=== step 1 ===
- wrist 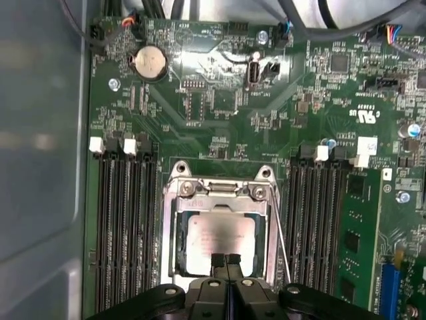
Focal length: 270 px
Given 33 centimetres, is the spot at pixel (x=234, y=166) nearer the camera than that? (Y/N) Y
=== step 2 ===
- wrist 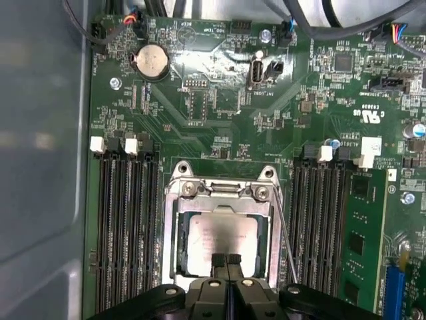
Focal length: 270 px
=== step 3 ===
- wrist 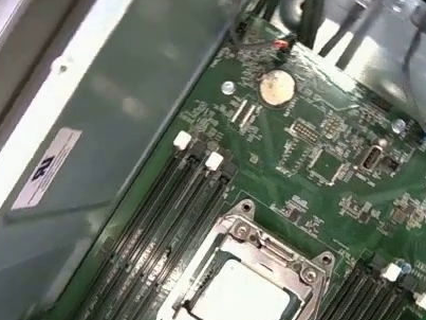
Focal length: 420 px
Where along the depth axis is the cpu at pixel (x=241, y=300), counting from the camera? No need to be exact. 23 centimetres
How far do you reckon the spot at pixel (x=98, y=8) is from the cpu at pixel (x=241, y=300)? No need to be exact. 18 centimetres
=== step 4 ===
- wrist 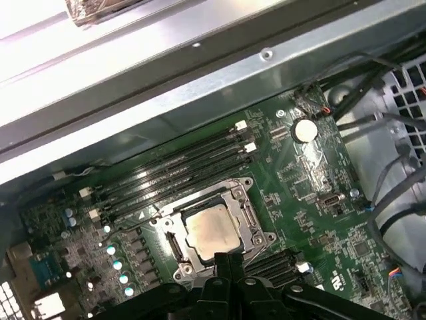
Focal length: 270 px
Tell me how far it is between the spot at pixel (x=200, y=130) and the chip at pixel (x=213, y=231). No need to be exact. 9 centimetres
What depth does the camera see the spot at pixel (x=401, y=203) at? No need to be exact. 26 centimetres
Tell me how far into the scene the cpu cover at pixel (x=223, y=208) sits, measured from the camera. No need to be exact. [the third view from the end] 17 centimetres
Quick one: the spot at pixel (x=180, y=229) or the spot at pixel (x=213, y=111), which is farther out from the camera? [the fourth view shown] the spot at pixel (x=180, y=229)
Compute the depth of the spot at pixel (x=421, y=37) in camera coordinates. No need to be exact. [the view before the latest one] 25 centimetres
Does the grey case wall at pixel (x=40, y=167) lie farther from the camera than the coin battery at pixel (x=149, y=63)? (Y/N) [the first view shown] N
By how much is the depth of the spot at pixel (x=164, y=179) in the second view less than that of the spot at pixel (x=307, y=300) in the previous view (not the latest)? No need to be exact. 6 centimetres
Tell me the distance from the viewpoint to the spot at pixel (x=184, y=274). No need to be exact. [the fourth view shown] 24 centimetres
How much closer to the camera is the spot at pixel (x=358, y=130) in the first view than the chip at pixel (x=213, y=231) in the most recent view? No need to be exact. 6 centimetres
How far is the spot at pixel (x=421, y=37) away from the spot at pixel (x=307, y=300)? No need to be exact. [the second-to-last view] 17 centimetres
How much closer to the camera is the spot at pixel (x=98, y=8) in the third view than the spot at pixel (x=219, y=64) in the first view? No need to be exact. 7 centimetres
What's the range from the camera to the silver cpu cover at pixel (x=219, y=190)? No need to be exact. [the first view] 17 centimetres
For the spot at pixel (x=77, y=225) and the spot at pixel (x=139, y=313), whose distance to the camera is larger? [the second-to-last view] the spot at pixel (x=139, y=313)
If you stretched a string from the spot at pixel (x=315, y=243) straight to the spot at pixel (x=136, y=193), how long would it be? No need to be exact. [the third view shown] 11 centimetres
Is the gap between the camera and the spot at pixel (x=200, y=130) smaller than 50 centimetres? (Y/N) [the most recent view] Y
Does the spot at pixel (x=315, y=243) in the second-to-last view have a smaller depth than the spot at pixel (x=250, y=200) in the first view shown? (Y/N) N
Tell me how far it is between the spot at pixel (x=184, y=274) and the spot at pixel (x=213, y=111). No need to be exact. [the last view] 15 centimetres
